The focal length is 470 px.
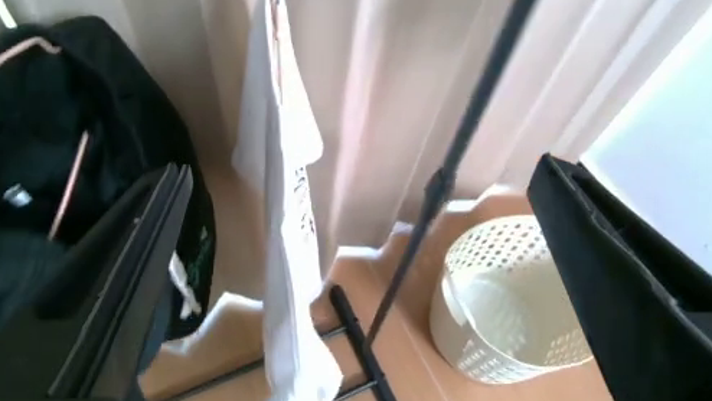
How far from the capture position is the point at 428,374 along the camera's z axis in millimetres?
1262

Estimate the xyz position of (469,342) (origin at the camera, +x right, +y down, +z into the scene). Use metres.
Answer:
(0.253, 0.322, 1.076)

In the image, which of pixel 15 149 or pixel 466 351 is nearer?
pixel 15 149

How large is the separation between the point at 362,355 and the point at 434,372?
0.20 m

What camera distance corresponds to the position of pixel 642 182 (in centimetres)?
148.5

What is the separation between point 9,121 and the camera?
32.0 cm

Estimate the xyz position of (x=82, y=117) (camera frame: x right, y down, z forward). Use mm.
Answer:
(-228, -69, 372)

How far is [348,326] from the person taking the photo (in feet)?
4.17

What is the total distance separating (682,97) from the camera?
4.112ft

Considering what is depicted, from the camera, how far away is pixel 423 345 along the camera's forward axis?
1.31 meters

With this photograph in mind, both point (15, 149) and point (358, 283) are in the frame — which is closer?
point (15, 149)

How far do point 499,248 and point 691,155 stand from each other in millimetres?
568

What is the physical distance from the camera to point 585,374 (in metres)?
1.31

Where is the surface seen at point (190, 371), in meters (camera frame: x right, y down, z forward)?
(-0.440, 0.455, 1.213)

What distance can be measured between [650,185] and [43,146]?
158.8 cm

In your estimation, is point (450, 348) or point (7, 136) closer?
point (7, 136)

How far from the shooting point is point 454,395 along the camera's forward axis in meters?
1.24

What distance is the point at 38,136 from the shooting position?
340 mm

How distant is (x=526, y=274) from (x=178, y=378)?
992 millimetres

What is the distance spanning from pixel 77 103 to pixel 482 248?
1.11 meters

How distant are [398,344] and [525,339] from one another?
34.6cm
